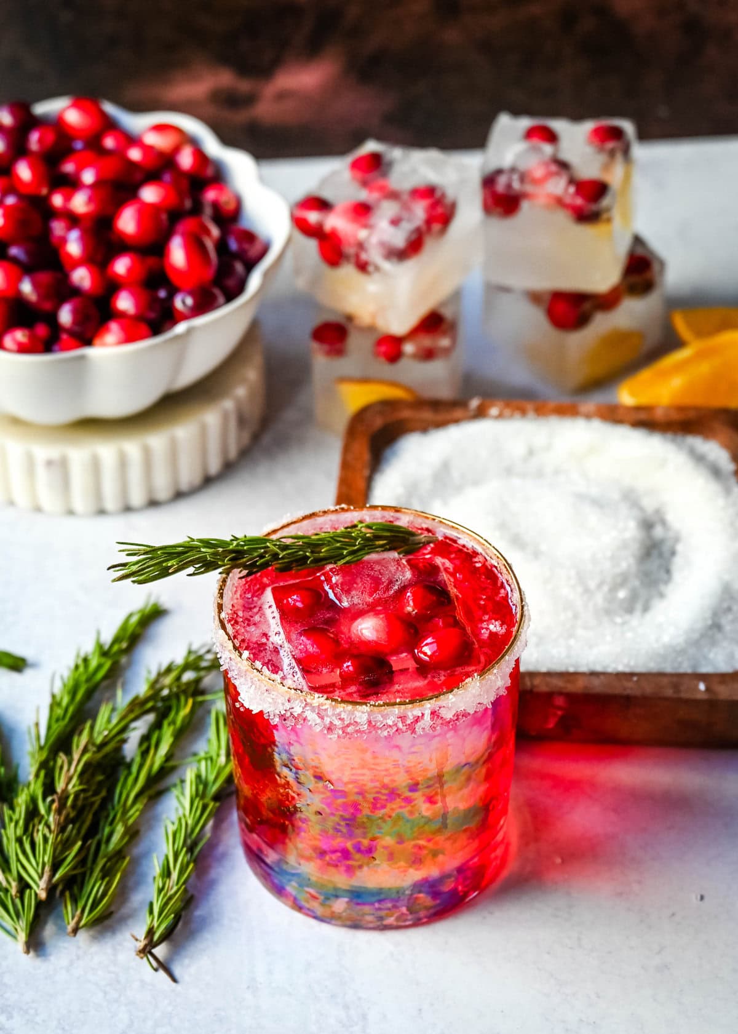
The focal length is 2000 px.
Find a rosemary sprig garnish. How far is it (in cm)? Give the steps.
Pixel: (264, 552)
Edges: (109, 568), (431, 537)
Span in the image = sqrt((431 - 109)^2 + (568 - 537)^2) = 323 px
Real span: about 9.2 cm
Depth = focal length * real span / span in the image = 2000 * 9.2 / 323 = 57.0 cm
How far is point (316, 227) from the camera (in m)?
0.783
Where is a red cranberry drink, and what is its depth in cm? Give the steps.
Pixel: (374, 721)
Edges: (365, 926), (384, 510)
Span in the image = sqrt((384 - 365)^2 + (926 - 510)^2) = 416 px
Real span: about 11.8 cm
Depth = focal length * real span / span in the image = 2000 * 11.8 / 416 = 56.7 cm
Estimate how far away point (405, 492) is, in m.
0.723
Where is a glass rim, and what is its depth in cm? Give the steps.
Pixel: (379, 705)
Edges: (224, 634), (522, 593)
Span in the image = sqrt((522 - 224)^2 + (634 - 593)^2) = 301 px
Real span: about 8.2 cm
Depth = focal length * real span / span in the image = 2000 * 8.2 / 301 = 54.5 cm
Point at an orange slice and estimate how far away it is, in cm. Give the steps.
Pixel: (369, 392)
Edges: (338, 393), (416, 391)
Span in the image = sqrt((416 - 338)^2 + (393 - 391)^2) = 78 px
Real span: about 3.1 cm
Depth = focal length * real span / span in the image = 2000 * 3.1 / 78 = 79.5 cm
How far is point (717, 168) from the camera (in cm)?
101.8
